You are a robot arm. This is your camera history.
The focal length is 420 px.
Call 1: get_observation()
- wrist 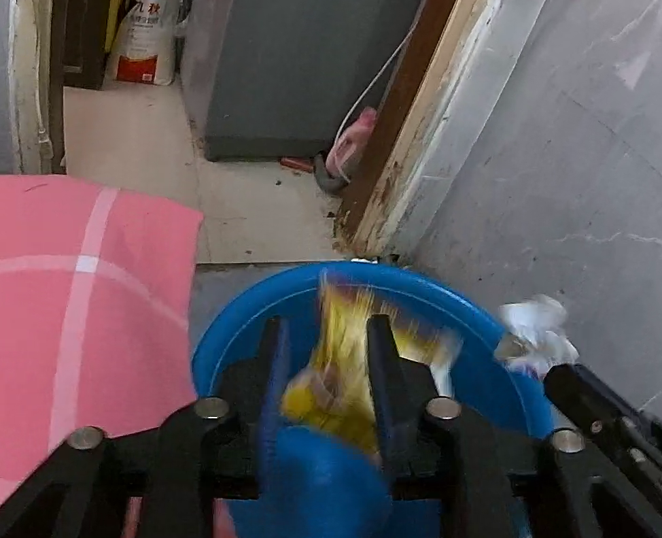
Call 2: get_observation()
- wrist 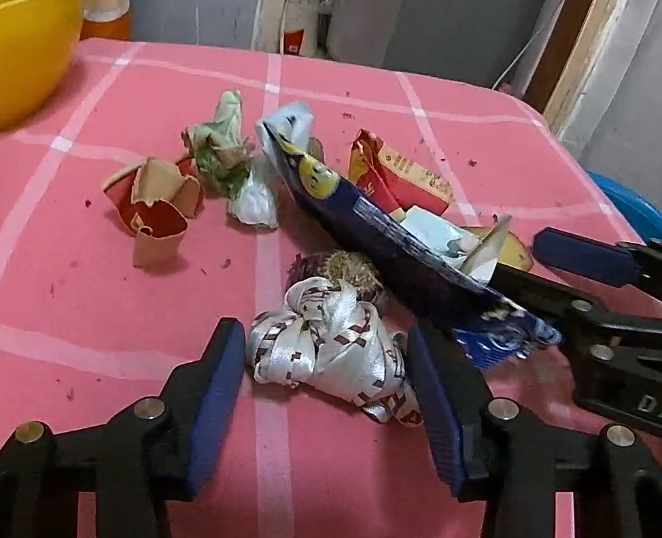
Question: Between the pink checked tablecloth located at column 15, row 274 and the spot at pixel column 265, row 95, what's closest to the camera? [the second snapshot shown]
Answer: The nearer one is the pink checked tablecloth located at column 15, row 274.

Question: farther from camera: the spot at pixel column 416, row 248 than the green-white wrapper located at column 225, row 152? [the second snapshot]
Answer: No.

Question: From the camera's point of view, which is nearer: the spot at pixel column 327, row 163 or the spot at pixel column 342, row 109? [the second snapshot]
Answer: The spot at pixel column 327, row 163 is closer.

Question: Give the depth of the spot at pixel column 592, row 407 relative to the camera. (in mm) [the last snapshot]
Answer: Estimated at 99 millimetres.

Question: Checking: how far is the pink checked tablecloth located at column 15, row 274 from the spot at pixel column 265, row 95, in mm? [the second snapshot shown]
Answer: ~190 millimetres

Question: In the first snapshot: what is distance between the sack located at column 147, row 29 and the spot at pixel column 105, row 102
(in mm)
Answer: roughly 297 millimetres

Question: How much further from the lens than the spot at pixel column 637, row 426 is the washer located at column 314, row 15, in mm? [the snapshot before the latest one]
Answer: My estimate is 744 millimetres.

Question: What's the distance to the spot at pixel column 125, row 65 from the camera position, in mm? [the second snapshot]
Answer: About 229 millimetres.

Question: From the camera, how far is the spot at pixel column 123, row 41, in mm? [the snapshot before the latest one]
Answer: 1164 millimetres or so.

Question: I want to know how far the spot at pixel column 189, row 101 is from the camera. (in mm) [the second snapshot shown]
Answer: It's roughly 222 millimetres from the lens.

